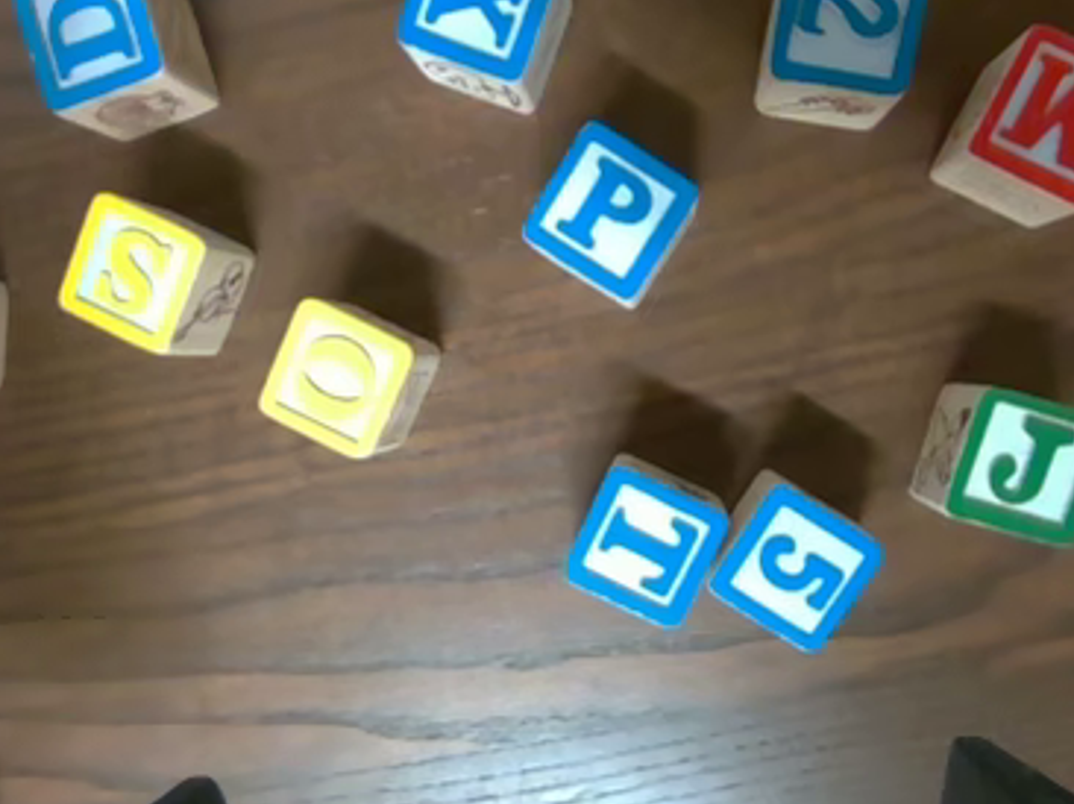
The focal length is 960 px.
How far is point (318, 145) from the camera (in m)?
0.246
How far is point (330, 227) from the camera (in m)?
0.248
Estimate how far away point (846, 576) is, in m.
0.216
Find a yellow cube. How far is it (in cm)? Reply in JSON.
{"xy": [356, 368], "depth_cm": 22.2}
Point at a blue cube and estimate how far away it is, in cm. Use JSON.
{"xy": [617, 203], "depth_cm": 21.0}
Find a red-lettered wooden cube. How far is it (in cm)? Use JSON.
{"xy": [1060, 101], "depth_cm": 19.8}
